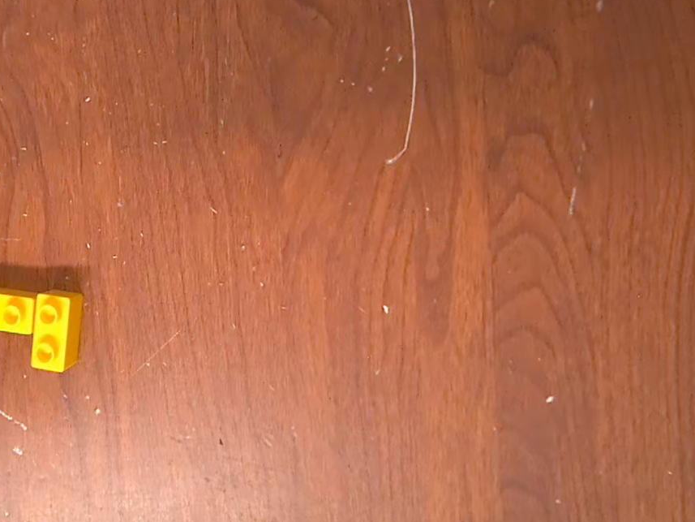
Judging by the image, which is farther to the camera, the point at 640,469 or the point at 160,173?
the point at 640,469

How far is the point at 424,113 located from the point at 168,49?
113 millimetres

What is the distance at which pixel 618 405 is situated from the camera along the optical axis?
0.27m

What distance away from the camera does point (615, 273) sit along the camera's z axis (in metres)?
0.27

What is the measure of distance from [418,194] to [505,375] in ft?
0.26

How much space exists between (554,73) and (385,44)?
0.218 ft

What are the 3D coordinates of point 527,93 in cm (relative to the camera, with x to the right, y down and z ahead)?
(6.7, -6.3, 25.9)

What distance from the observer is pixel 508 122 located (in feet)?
0.85

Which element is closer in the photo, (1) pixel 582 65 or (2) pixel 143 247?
(2) pixel 143 247

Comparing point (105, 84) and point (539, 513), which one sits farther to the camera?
point (539, 513)

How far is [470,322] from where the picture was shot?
26.0 centimetres

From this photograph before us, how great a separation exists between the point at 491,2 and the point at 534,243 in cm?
9.3

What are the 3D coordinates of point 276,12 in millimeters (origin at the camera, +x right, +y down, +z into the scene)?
(-32, -100, 242)

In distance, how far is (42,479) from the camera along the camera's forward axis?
0.23m

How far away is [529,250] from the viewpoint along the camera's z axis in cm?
26.2

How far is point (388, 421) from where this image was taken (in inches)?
10.06

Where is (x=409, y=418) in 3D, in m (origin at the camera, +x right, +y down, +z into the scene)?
(0.023, 0.064, 0.257)

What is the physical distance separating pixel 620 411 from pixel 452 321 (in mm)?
73

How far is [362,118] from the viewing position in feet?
0.82

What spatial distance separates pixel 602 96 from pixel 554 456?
0.14m

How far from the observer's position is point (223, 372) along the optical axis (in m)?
0.24
